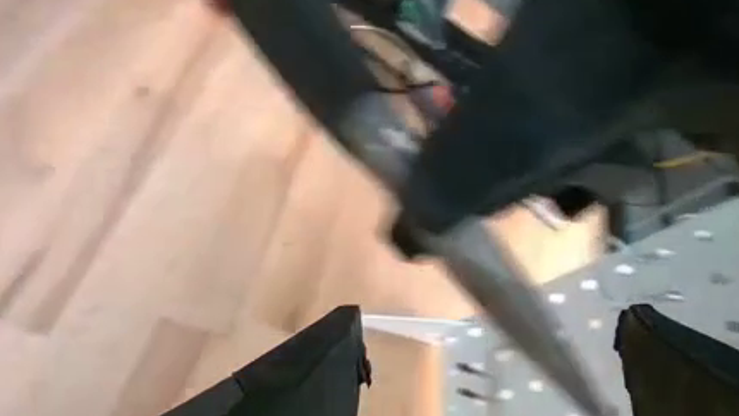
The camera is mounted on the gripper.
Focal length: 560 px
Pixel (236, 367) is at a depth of 35cm.
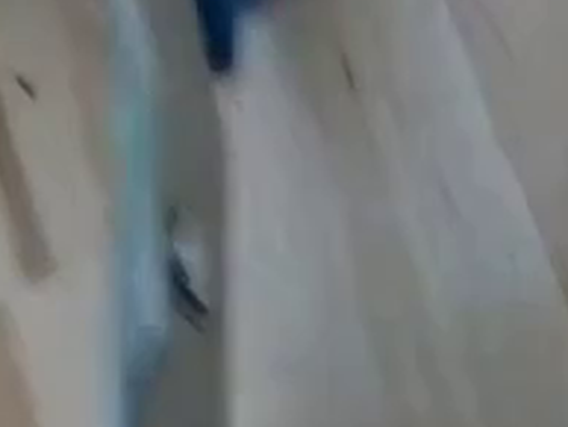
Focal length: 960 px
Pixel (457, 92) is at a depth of 13cm.
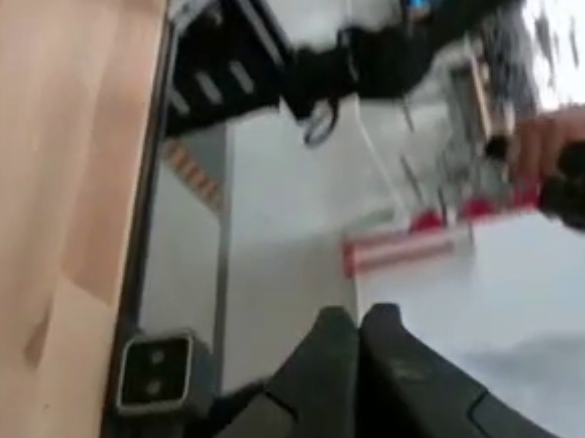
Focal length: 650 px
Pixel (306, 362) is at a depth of 8cm.
